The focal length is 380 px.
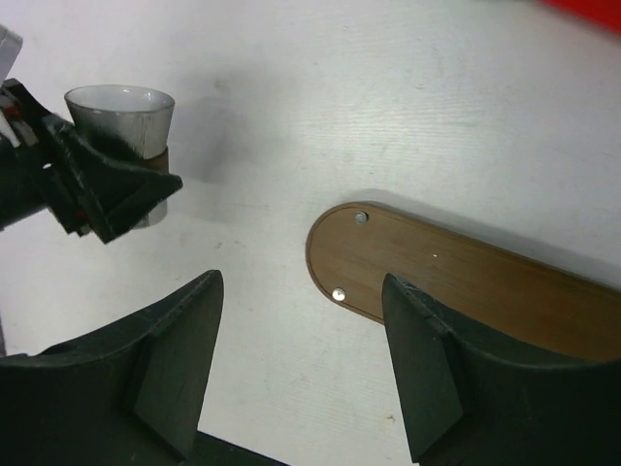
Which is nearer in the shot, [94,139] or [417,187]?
[94,139]

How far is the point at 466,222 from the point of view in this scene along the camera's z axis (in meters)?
0.327

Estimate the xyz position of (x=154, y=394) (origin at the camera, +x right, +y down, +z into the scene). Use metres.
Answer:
(-0.033, 0.035, 0.082)

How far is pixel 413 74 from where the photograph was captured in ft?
1.053

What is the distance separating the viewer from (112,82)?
0.454m

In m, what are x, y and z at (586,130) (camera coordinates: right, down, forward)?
(0.207, -0.075, 0.281)

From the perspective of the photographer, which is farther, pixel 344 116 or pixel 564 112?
pixel 344 116

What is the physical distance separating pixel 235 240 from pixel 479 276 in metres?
0.253

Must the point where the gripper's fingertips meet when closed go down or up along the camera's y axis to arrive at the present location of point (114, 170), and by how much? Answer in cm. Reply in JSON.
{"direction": "up", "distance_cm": 6.4}

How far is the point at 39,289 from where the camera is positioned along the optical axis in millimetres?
601

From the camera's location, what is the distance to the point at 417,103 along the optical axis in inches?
12.75

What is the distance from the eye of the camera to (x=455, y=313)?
99mm

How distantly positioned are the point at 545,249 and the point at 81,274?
0.579m

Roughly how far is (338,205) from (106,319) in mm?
407

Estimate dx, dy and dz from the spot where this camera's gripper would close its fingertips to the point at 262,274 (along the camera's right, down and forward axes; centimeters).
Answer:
(-4.8, 2.8, 27.3)

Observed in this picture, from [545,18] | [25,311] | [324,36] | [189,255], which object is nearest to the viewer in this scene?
[545,18]

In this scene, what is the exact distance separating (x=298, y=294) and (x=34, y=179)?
254 mm

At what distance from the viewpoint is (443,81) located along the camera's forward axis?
31.3 centimetres

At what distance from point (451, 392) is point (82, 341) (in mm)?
77

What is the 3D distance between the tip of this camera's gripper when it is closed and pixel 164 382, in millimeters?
70

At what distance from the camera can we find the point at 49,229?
0.560 meters

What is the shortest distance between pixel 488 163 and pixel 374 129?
0.331ft

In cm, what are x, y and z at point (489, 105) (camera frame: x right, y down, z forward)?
(14.5, -10.1, 30.3)

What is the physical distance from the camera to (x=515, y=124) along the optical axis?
0.979 ft

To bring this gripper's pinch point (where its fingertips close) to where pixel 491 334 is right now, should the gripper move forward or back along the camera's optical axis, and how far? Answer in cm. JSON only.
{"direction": "back", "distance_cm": 6.5}

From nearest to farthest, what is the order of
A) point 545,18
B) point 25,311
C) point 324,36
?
point 545,18, point 324,36, point 25,311
